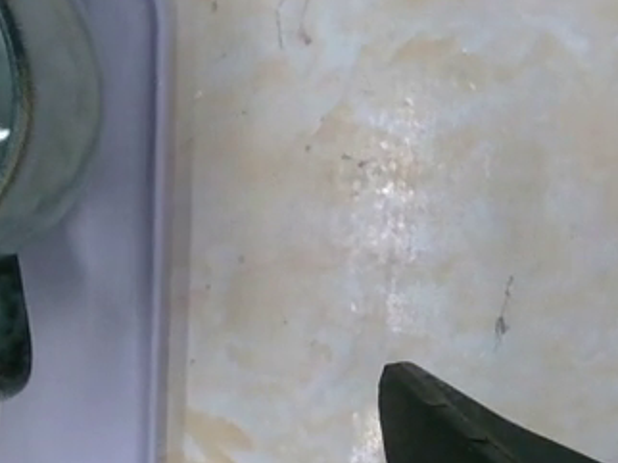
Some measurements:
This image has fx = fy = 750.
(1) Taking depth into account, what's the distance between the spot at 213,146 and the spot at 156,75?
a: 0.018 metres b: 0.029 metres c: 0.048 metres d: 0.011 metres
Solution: b
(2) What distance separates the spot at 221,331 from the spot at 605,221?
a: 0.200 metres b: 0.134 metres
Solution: b
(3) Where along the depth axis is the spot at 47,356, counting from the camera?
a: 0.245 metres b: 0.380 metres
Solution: a
